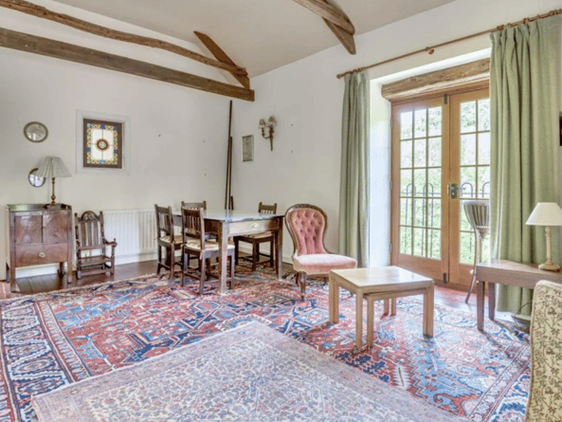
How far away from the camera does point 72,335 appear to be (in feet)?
9.00

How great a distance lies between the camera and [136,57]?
17.9ft

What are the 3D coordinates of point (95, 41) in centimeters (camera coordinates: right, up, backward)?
(-260, 237, -506)

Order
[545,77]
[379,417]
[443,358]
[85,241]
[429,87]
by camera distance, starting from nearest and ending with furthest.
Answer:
[379,417] → [443,358] → [545,77] → [429,87] → [85,241]

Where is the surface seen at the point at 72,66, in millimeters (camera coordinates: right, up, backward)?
(-2826, 1952, -4902)

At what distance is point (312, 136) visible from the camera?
519 centimetres

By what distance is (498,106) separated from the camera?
3231 mm

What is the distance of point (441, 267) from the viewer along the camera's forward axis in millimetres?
4276

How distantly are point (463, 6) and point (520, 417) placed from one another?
3598 mm

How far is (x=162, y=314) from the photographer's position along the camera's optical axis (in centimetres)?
321

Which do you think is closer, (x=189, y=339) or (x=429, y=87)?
(x=189, y=339)

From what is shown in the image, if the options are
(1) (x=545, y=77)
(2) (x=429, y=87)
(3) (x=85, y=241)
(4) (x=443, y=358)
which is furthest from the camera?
(3) (x=85, y=241)

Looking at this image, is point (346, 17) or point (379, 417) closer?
point (379, 417)

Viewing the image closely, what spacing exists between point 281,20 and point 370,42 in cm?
121

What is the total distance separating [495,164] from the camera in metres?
3.30

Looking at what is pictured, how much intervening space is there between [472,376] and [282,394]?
1171 mm

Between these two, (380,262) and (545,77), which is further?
(380,262)

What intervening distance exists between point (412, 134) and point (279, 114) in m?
2.16

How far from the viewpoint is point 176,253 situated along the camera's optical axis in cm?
593

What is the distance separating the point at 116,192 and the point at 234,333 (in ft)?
11.5

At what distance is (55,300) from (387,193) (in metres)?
3.93

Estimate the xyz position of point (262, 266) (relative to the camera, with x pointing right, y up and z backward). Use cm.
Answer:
(-25, -79, -511)

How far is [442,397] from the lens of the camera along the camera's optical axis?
6.40 ft
